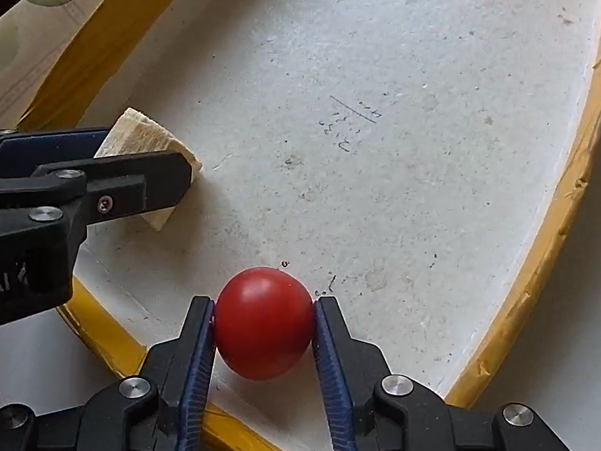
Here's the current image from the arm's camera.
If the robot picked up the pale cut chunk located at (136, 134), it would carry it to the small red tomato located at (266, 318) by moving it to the right in the frame.
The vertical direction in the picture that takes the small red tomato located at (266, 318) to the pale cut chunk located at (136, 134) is up.
